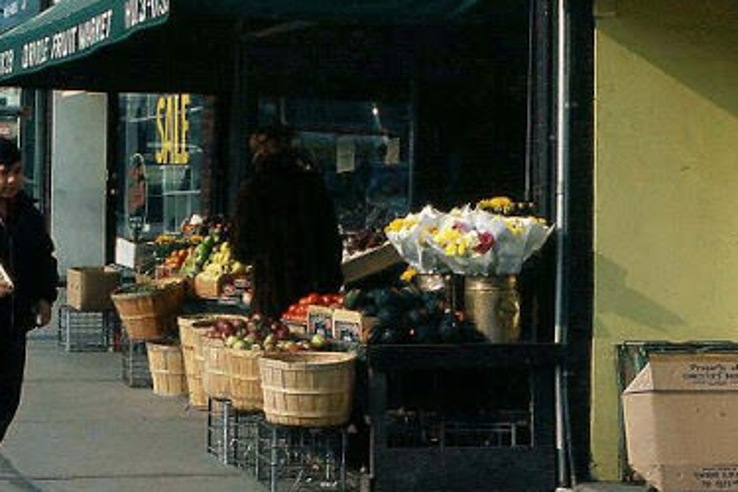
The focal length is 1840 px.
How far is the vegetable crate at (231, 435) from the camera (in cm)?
905.5
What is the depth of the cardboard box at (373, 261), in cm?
1054.7
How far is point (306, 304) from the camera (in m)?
9.680
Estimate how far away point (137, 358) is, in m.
11.688
